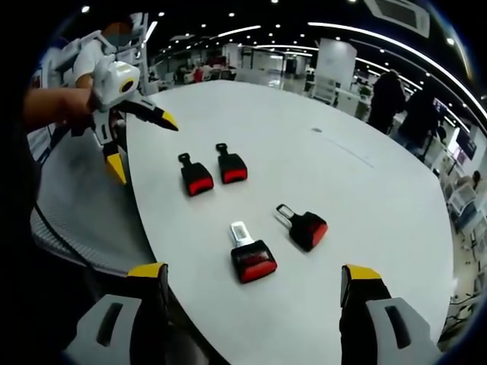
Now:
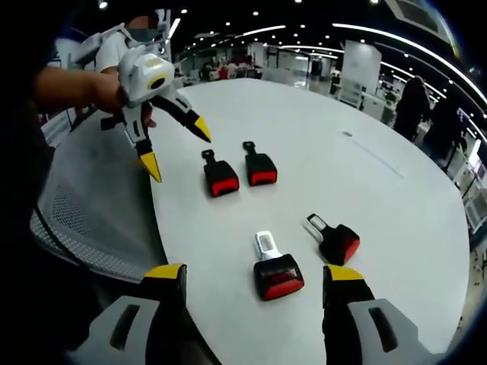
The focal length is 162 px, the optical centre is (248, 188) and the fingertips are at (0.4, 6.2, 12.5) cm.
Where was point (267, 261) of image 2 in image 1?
[242, 247]
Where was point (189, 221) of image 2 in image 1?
[171, 219]
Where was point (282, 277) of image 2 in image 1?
[256, 259]
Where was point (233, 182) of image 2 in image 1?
[208, 181]
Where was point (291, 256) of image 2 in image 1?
[262, 242]
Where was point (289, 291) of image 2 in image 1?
[264, 273]
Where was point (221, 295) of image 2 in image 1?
[204, 281]
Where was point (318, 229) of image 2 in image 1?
[287, 217]
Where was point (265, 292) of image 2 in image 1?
[242, 274]
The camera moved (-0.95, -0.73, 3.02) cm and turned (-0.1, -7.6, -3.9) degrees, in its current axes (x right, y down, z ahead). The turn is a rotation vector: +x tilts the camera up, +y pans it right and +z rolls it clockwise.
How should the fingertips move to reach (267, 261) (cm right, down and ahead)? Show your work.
Match in image 1: (242, 247)
Lens distortion: too large to triangulate
Depth ≈ 17.5 cm
Right of the camera ≈ 2.3 cm
Down from the camera ≈ 8.5 cm
Offset = (right, down, depth) - fingertips = (2.3, 8.5, 17.5) - (0.4, 6.2, 12.5) = (1.9, 2.3, 5.0) cm
Between the fingers? no
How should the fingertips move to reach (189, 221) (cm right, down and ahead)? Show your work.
Match in image 1: (171, 219)
Lens distortion: small
Corrected for the turn = (171, 219) rotated by (0.1, 7.6, 3.9) degrees = (194, 213)
Shift in y = 213 - 221 = -8 px, too small to triangulate
Depth ≈ 23.8 cm
Right of the camera ≈ -9.1 cm
Down from the camera ≈ 5.2 cm
Offset = (right, down, depth) - fingertips = (-9.1, 5.2, 23.8) - (0.4, 6.2, 12.5) = (-9.5, -1.0, 11.3) cm
Between the fingers? no
